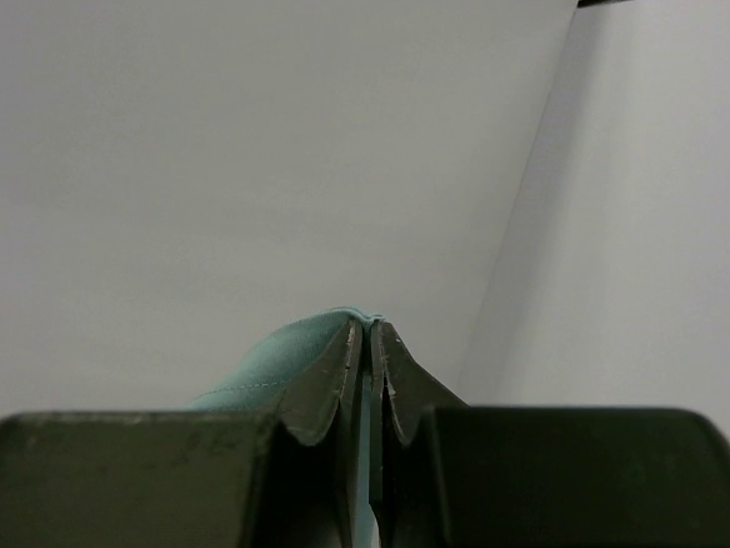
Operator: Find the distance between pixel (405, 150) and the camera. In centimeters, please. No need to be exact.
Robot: The camera is 65 cm from pixel (405, 150).
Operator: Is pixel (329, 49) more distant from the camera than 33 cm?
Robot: yes
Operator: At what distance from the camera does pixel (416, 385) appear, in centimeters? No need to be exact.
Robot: Somewhere near 9 cm.
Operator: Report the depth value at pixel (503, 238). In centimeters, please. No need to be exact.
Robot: Estimated at 72 cm.
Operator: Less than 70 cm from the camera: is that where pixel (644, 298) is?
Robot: yes
